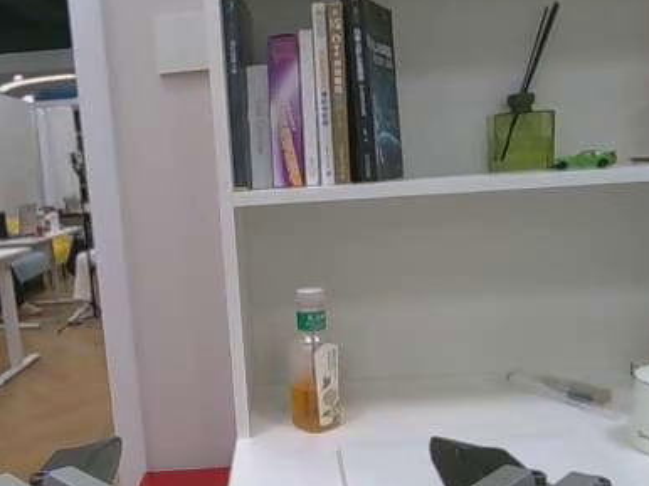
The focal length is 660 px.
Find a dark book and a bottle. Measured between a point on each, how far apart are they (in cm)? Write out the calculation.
Dark book: at (369, 21), depth ≈ 90.7 cm
Bottle: at (313, 360), depth ≈ 91.6 cm
Gap across the image ≈ 47.4 cm
Depth gap = 91.6 - 90.7 = 0.9 cm
Straight-line distance = √(gap across the image² + depth gap²) = √(47.4² + 0.9²) = 47.4 cm
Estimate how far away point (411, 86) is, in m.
1.052
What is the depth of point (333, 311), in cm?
113.3
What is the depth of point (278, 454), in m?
0.873
